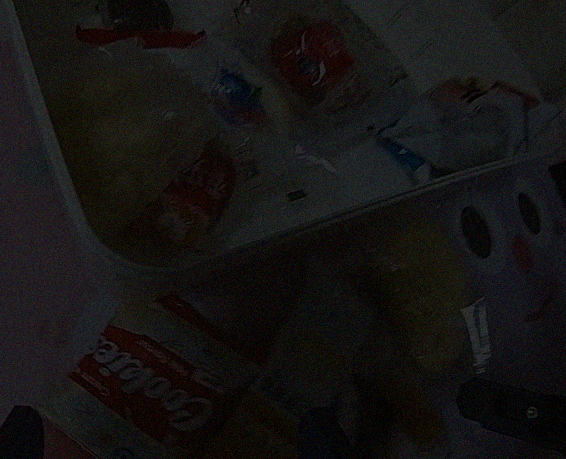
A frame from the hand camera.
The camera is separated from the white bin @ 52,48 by 22 centimetres.
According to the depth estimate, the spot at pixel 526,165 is 40 centimetres from the camera.
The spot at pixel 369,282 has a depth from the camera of 25 centimetres.
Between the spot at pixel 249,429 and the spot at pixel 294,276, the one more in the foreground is the spot at pixel 249,429.
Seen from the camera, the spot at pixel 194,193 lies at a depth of 18 centimetres.
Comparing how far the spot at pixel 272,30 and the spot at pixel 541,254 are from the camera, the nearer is the spot at pixel 272,30.
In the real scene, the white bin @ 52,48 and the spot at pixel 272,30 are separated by 12 centimetres, point to point.
